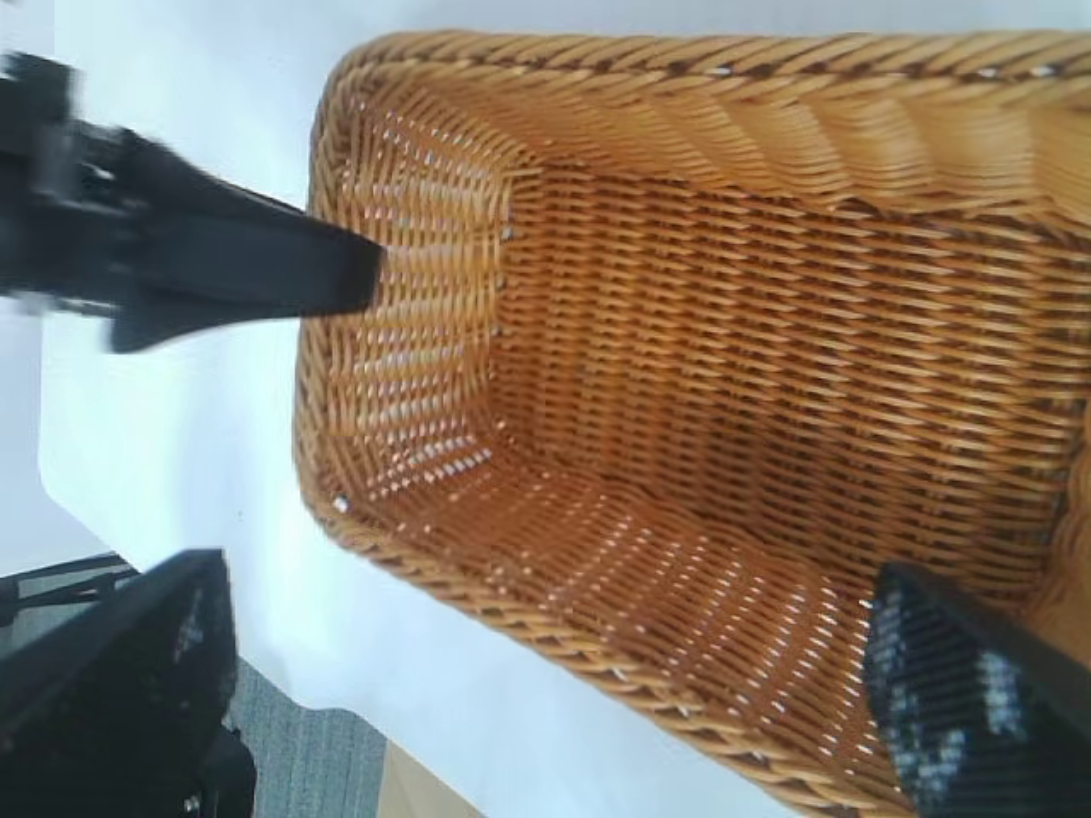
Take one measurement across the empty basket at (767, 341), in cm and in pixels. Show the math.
True size ≈ 19.1 cm
Edges: (692, 38), (692, 745)
Size in the image = 745 - 38 = 707 px
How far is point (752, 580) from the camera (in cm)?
29.8
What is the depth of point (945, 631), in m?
0.101
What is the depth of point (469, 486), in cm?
36.0
